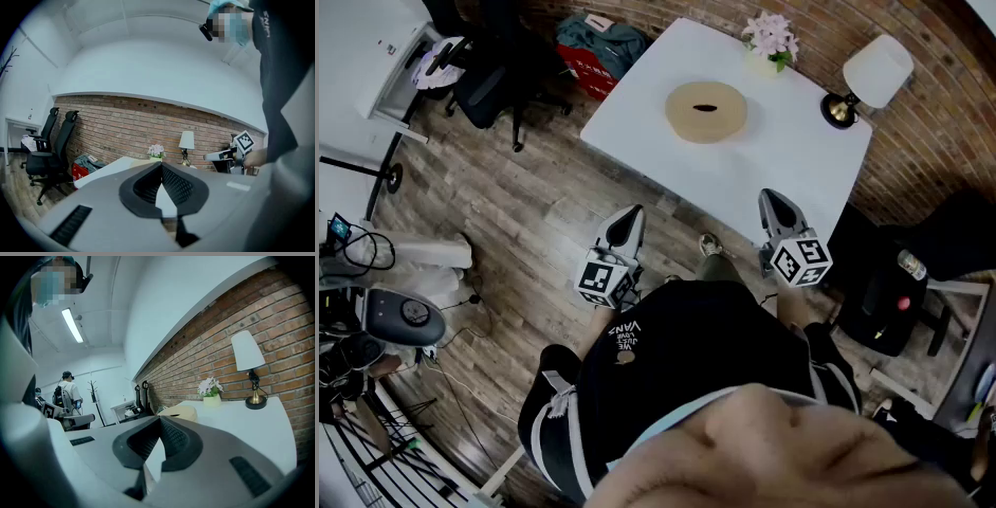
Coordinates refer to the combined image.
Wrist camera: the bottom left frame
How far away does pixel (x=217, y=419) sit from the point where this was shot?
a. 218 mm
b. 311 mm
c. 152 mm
b
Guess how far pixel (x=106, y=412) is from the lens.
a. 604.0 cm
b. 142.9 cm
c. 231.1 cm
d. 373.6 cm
c
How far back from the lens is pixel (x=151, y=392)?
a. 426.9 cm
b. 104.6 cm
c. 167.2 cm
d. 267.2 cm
c
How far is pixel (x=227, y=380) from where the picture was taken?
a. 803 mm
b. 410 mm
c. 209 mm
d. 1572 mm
b
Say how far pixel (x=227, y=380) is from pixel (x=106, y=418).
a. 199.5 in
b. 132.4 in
b
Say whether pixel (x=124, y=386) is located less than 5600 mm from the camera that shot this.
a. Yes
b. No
a
